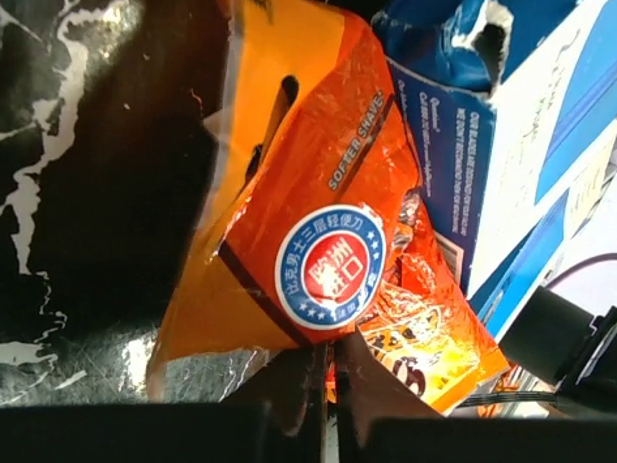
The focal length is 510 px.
In the actual world, the surface at (x=123, y=179) is how far from the surface at (x=223, y=429)? Answer in a sentence.
The Euclidean distance from the surface at (x=123, y=179) to the surface at (x=223, y=429) measures 0.064 m.

How far away from the viewer does the surface at (x=51, y=219) sit? Answer in a sentence.
The surface at (x=51, y=219) sits 0.084 m from the camera.

So how far is the surface at (x=55, y=120) from the surface at (x=342, y=238)? Answer in a sentence.
From the surface at (x=55, y=120) to the surface at (x=342, y=238) it is 0.051 m.

Please tell me the depth of the surface at (x=223, y=429) as seen from the camera. Answer in a sentence.
The depth of the surface at (x=223, y=429) is 0.036 m.

Depth reading at the surface at (x=55, y=120)? Answer in a sentence.
The surface at (x=55, y=120) sits 0.077 m from the camera.

I want to know how far the surface at (x=123, y=179) is from the camera. Answer in a sentence.
The range from the camera to the surface at (x=123, y=179) is 0.090 m.

